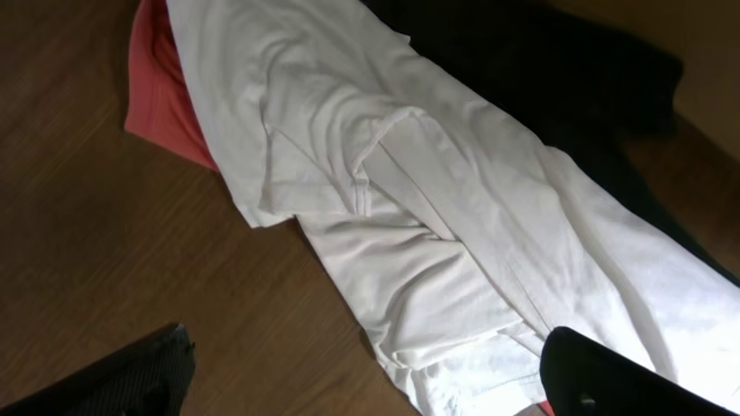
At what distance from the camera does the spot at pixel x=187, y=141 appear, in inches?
11.5 inches or so.
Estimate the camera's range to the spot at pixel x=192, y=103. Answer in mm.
Looks like 283 millimetres.
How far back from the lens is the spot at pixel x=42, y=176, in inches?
I'd estimate 11.3 inches.
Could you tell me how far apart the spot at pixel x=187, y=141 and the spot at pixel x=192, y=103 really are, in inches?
It's about 1.2 inches.
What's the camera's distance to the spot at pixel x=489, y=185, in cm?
It's 27.9 centimetres away.
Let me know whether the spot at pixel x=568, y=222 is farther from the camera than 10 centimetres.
yes
